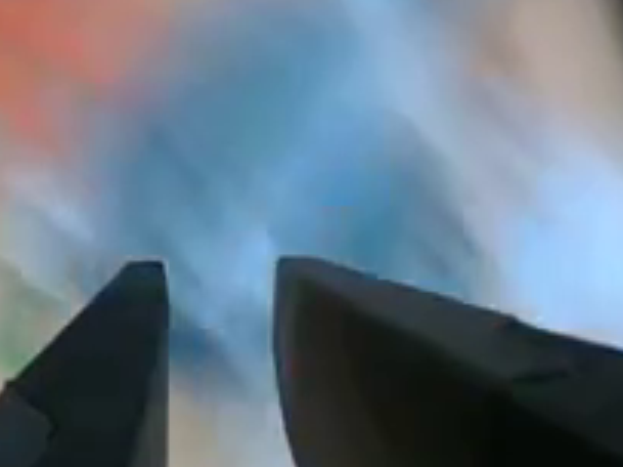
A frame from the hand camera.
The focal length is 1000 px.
**Question:** Checking: how far is the spot at (228, 170) from my camera right now?
**Answer:** 262 mm

**Question:** what's the real distance the spot at (191, 450) to the spot at (228, 170)
**Answer:** 83 mm

**Question:** From the spot at (483, 278), how far is the spot at (225, 437)?
**Answer:** 87 mm

**Question:** closest to cam between the spot at (483, 278) and the spot at (247, 228)?
**Answer:** The spot at (247, 228)

**Question:** Looking at this photo, what's the depth of the spot at (182, 161)?
**Answer:** 263 mm

**Question:** Range to the spot at (280, 127)?
**Answer:** 270 mm

**Question:** the depth at the spot at (225, 437)?
**Answer:** 295 mm

